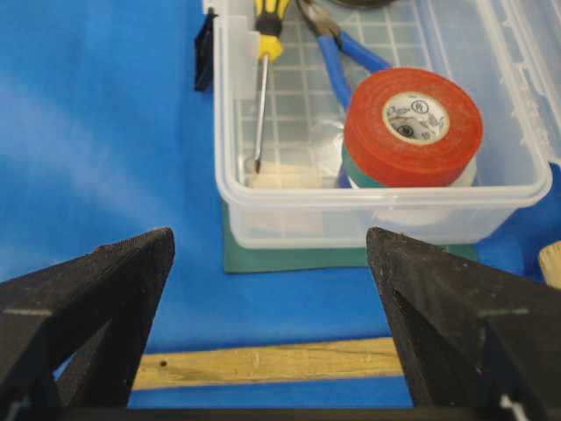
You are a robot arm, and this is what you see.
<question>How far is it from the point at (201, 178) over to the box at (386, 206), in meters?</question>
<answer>Roughly 0.138m.</answer>
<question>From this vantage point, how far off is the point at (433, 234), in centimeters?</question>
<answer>Maybe 35.6cm.</answer>
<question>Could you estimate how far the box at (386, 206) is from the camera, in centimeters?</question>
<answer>I'd say 30.6cm.</answer>
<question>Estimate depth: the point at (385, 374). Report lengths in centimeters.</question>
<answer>Looks like 31.9cm.</answer>
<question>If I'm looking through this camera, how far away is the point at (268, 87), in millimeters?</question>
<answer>It's about 432mm away.</answer>
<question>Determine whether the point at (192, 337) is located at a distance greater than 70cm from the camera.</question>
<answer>No</answer>
